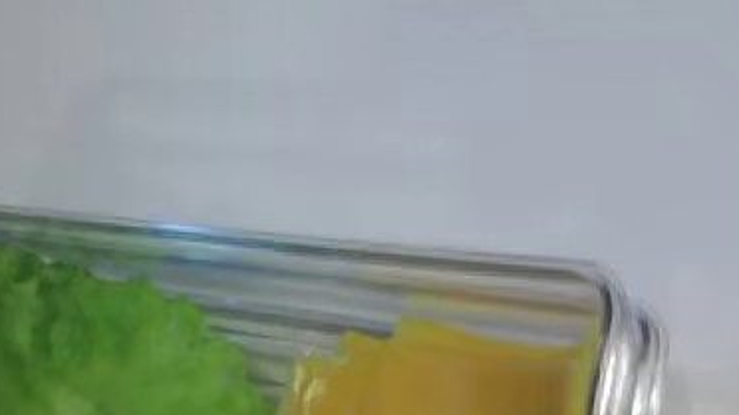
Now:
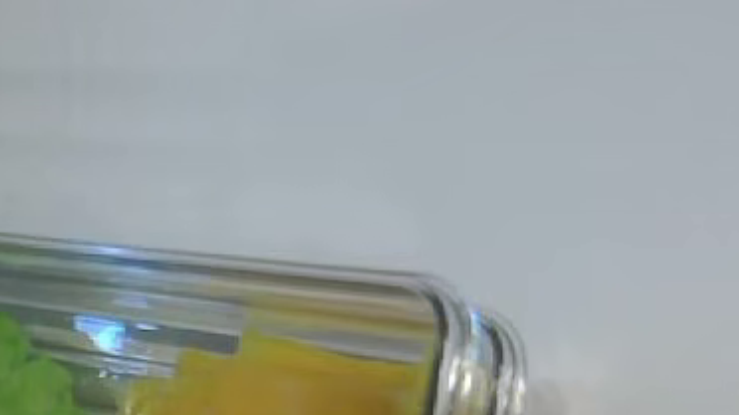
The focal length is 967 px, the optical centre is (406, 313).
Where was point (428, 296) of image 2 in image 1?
[596, 281]
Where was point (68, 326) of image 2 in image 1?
[242, 310]
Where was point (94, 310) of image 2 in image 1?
[264, 295]
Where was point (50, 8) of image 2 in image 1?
[210, 26]
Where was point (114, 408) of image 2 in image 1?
[283, 384]
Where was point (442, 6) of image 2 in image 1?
[581, 22]
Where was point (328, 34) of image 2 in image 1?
[472, 49]
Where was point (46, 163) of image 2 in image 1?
[206, 167]
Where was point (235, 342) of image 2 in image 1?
[395, 325]
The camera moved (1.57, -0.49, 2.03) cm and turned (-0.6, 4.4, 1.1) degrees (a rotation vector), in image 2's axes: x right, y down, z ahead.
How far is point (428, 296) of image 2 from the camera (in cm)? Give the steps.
Match in image 1: (596, 281)
Lens distortion: small
Without the rotation = (596, 281) rotated by (0.6, -4.4, -1.1) degrees = (519, 268)
Parallax in x = 519 − 428 = 91 px
Pixels from centre = 519 − 406 = 113 px
Depth = (focal length × move right − pixels from centre × move ahead) / parallax = (967 × 1.57 − 113 × 2.03) / 91 = (1518.19 − 229.39) / 91 = 1288.8 / 91 = 14.2 cm
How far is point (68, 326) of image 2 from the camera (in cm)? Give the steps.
Match in image 1: (242, 310)
Lens distortion: small
Without the rotation = (242, 310) rotated by (0.6, -4.4, -1.1) degrees = (164, 304)
Parallax in x = 164 − 68 = 96 px
Pixels from centre = 164 − 406 = -242 px
Depth = (focal length × move right − pixels from centre × move ahead) / parallax = (967 × 1.57 − (-242) × 2.03) / 96 = (1518.19 − (-491.26)) / 96 = 2009.45 / 96 = 20.9 cm
